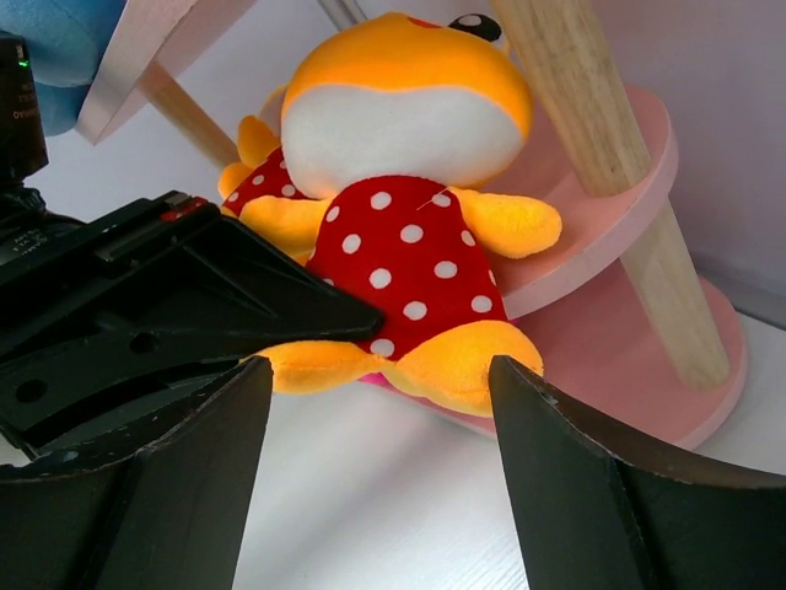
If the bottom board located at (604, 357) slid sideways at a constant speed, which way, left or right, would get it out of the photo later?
Left
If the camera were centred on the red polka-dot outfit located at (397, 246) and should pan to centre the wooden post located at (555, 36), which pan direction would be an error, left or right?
Left
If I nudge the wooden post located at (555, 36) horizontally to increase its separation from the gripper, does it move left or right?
Right
